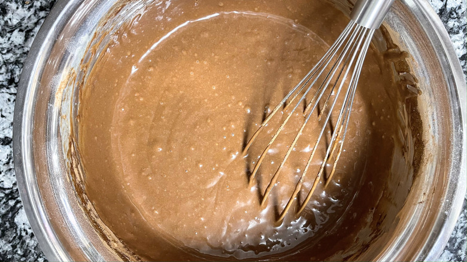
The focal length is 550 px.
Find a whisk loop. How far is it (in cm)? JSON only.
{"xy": [333, 88], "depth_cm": 34.6}
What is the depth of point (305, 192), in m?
0.360
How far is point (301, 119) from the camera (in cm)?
36.1
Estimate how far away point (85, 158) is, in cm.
34.5
